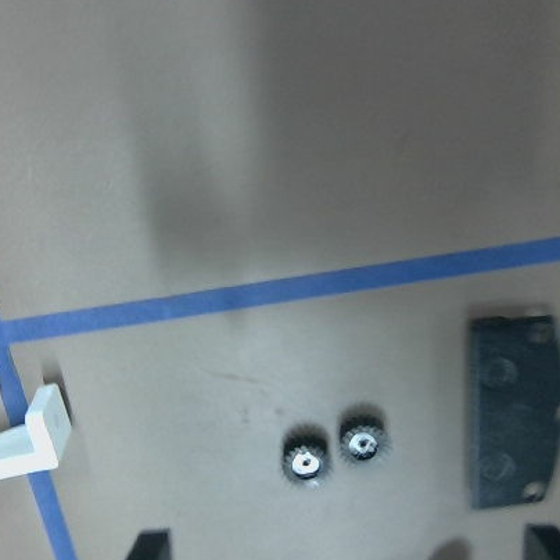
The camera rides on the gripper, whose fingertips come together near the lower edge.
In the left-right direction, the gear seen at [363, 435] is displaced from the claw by 17 mm to the right.
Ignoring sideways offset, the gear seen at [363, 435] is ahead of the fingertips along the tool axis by 119 mm.
